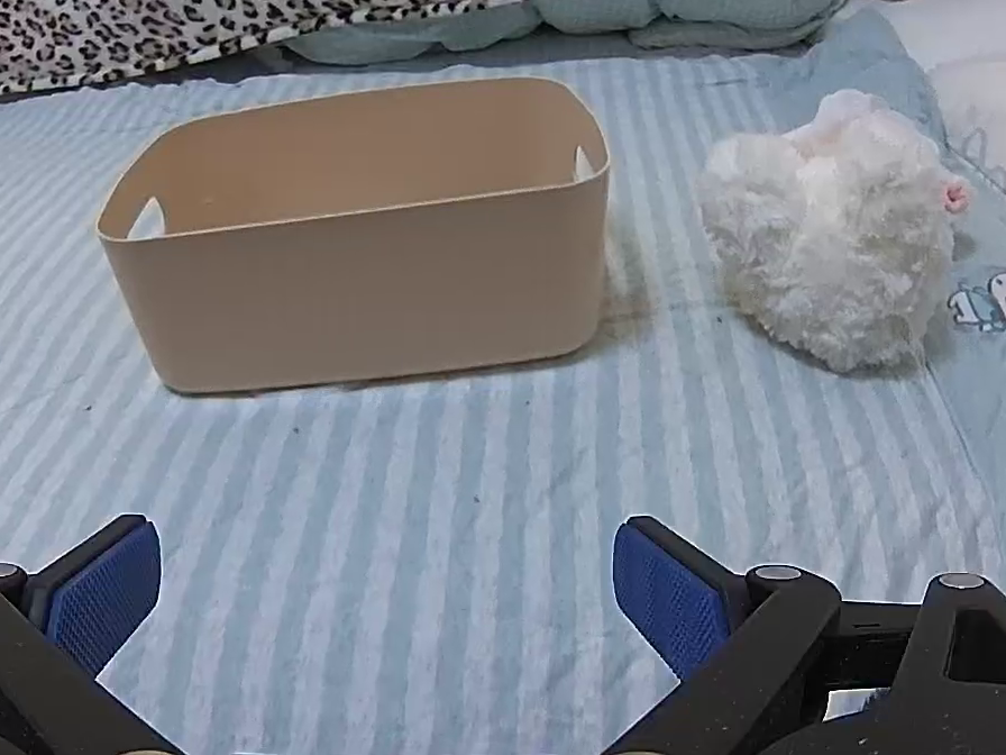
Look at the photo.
Would someone who claims the fluffy white plush toy lies left of the image centre be mistaken?
A. yes B. no
A.

Turning the image 90 degrees counterclockwise, in which half would the fluffy white plush toy land, top or bottom?
A. top B. bottom
A.

